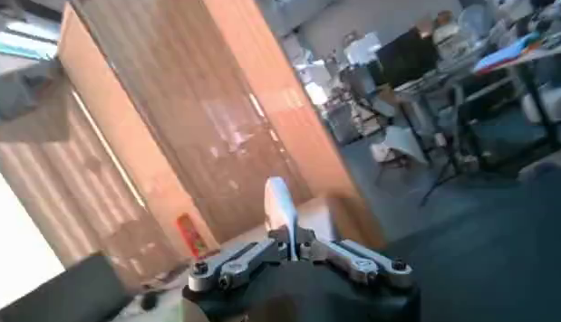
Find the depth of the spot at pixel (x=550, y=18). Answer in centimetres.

About 223.4 cm.

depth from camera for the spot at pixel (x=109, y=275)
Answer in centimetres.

About 116.4 cm.

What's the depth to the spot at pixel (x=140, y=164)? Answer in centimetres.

About 156.1 cm.

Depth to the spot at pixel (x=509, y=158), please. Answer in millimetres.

About 2259 mm.

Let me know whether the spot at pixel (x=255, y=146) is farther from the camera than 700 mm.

Yes.

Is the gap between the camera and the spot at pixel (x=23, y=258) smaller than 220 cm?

Yes.

